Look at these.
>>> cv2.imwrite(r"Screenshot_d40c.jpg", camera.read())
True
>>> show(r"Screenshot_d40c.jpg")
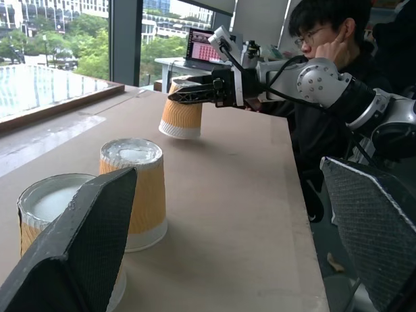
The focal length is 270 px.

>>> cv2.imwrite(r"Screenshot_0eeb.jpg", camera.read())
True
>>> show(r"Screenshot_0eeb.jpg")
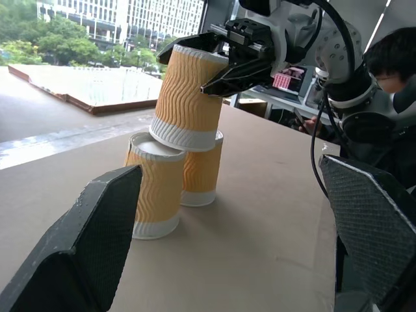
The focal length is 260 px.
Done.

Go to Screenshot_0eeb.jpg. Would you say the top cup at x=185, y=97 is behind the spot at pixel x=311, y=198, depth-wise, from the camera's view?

No

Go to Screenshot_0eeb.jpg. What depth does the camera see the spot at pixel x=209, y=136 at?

25.9 cm

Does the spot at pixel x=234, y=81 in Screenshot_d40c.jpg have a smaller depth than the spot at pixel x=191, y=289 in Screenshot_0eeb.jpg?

No

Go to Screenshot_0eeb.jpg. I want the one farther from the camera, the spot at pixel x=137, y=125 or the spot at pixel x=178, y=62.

The spot at pixel x=137, y=125

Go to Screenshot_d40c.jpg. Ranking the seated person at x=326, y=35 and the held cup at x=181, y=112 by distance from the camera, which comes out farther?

The seated person

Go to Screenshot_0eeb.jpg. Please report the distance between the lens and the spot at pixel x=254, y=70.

24.9 cm

